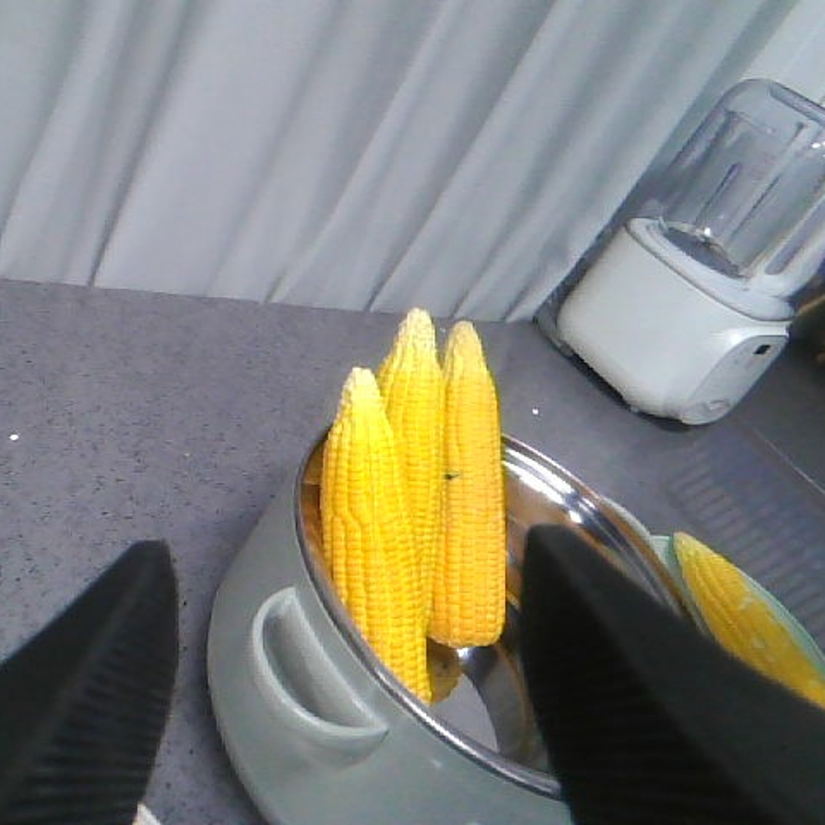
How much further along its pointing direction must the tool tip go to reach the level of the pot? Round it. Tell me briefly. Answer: Approximately 15 centimeters.
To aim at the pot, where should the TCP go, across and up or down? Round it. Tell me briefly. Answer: Translate 0 centimeters to the left and 18 centimeters down.
